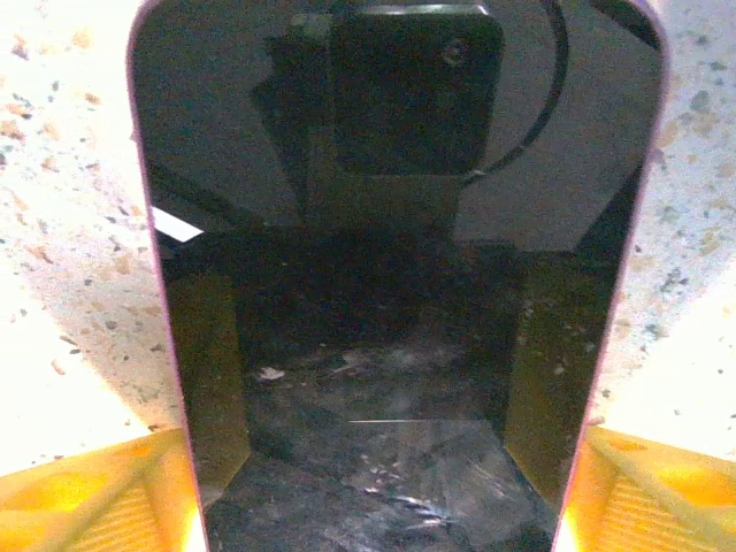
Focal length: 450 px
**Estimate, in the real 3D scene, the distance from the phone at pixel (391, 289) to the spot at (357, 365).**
1.7 cm or so.

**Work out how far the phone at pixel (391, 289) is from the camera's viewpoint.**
It's about 8.0 cm away.

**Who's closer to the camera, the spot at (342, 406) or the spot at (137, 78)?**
The spot at (137, 78) sits closer.

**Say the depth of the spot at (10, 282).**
Approximately 7.9 cm.

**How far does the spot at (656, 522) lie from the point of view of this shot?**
6.0 cm or so.

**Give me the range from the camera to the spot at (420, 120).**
It's about 7.0 cm away.

